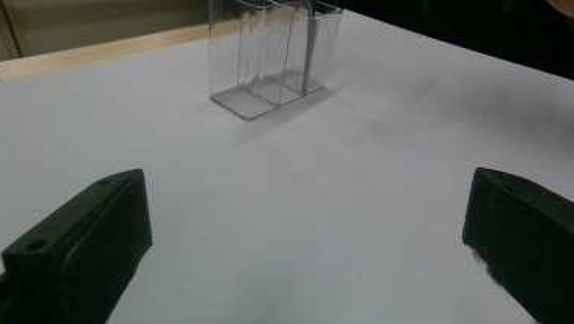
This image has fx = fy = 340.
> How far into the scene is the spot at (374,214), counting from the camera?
240 mm.
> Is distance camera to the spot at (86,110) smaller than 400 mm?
Yes.
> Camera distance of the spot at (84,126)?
271 mm.
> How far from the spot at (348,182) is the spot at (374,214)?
35 mm.
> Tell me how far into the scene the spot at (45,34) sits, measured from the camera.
1235 mm.
